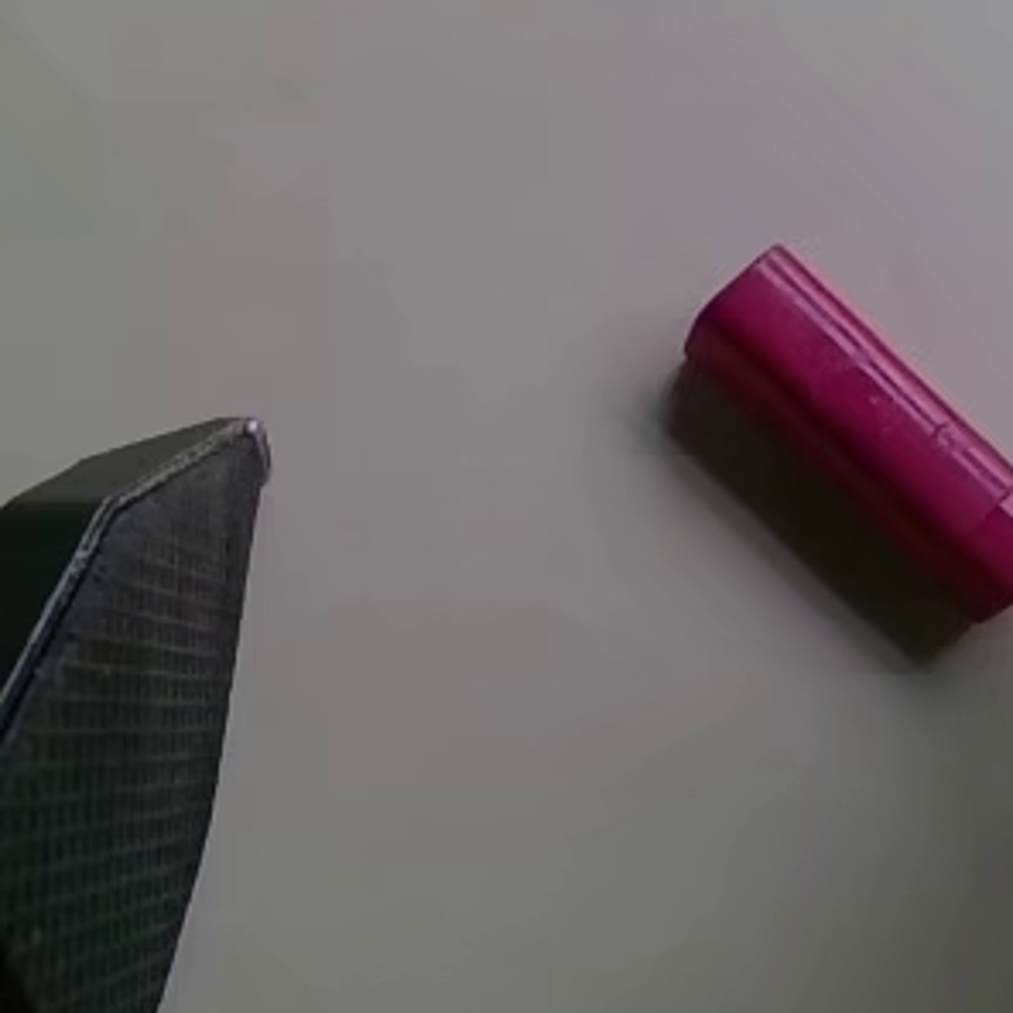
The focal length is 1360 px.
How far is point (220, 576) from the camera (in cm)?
9.0
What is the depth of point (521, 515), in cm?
11.2
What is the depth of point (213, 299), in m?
0.117
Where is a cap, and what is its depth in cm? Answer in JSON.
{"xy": [874, 439], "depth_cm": 10.4}
